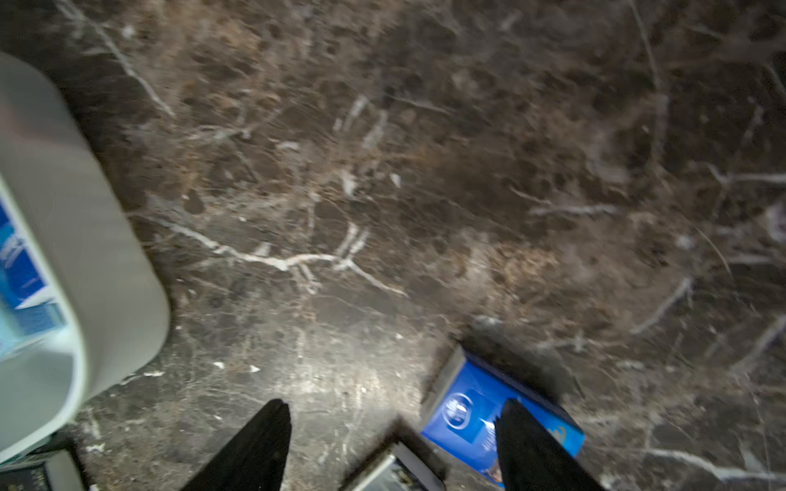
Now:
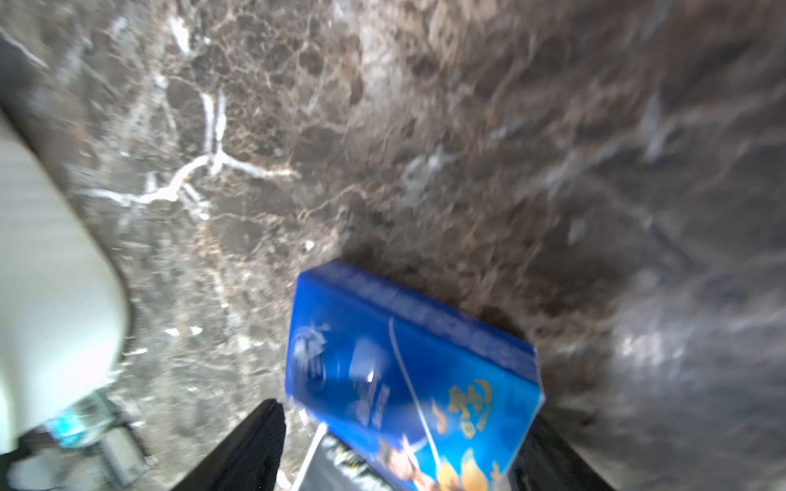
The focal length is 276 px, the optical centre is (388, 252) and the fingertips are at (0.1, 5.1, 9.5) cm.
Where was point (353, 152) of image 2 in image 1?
[448, 298]
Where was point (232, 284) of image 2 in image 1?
[316, 343]
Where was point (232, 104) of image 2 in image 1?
[373, 239]
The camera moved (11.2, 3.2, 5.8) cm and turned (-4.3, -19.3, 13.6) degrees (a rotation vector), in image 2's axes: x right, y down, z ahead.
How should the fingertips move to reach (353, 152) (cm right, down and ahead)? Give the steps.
Match in image 1: (448, 298)
Lens distortion: small
Without the rotation = (448, 298) rotated by (4.3, 19.3, -13.6) degrees = (564, 253)
Shift in x = 564 − 353 = 211 px
Pixels from centre = 564 − 388 = 176 px
Depth = (focal length × move right − pixels from centre × move ahead) ÷ shift = (276 × 11.2 − 176 × 5.8) ÷ 211 = (3091.2 − 1020.8) ÷ 211 = 2070.4 ÷ 211 = 9.8 cm
Right of the camera ≈ -1.3 cm
Down from the camera ≈ -3.3 cm
From the fingertips = (right, down, depth) − fingertips = (-1.3, -3.3, 9.8) − (0.1, 5.1, 9.5) = (-1.4, -8.4, 0.3) cm
Would the fingertips close on that exact spot? no
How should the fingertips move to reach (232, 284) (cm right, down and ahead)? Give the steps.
Match in image 1: (316, 343)
Lens distortion: small
Without the rotation = (316, 343) rotated by (4.3, 19.3, -13.6) degrees = (430, 322)
Shift in x = 430 − 232 = 198 px
Pixels from centre = 430 − 388 = 42 px
Depth = (focal length × move right − pixels from centre × move ahead) ÷ shift = (276 × 11.2 − 42 × 5.8) ÷ 198 = (3091.2 − 243.6) ÷ 198 = 2847.6 ÷ 198 = 14.4 cm
Right of the camera = (x − centre x) × depth ÷ focal length = (232 − 388) × 14.4 ÷ 276 = -8.1 cm
Down from the camera = (y − centre y) × depth ÷ focal length = (284 − 252) × 14.4 ÷ 276 = 1.7 cm
From the fingertips = (right, down, depth) − fingertips = (-8.1, 1.7, 14.4) − (0.1, 5.1, 9.5) = (-8.2, -3.4, 4.9) cm
Would the fingertips close on that exact spot? no
